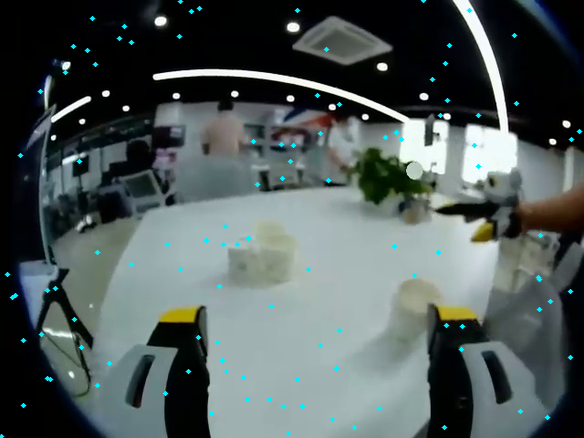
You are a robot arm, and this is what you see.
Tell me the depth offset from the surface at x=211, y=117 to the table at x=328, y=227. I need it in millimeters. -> -3250 millimetres
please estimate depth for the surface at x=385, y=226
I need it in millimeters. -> 749 millimetres
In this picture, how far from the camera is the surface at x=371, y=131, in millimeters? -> 6407 millimetres
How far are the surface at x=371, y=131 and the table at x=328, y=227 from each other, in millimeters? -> 6998 millimetres
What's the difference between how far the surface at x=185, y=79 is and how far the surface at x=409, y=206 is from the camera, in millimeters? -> 2085 millimetres
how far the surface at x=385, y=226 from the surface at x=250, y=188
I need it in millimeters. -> 808 millimetres
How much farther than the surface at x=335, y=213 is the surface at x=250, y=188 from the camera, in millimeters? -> 272 millimetres
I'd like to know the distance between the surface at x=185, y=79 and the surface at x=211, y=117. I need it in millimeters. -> 1325 millimetres
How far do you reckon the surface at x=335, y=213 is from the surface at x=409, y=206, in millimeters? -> 346 millimetres
